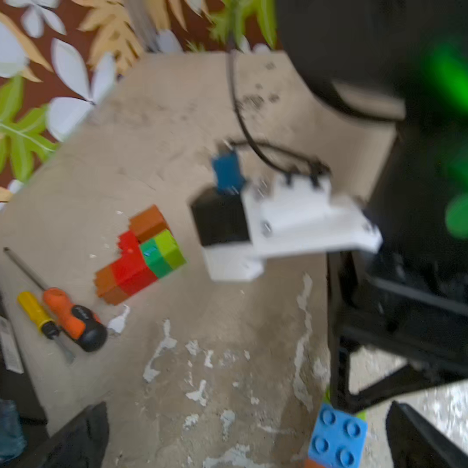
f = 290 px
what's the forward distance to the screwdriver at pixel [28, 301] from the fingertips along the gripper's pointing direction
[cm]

The screwdriver at pixel [28, 301]: 23.1 cm.

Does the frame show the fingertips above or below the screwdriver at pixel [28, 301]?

The fingertips appear below the screwdriver at pixel [28, 301] in the frame.

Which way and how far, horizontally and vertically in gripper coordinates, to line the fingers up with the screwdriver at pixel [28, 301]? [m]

You'd move 0.268 m left and 0.118 m down.

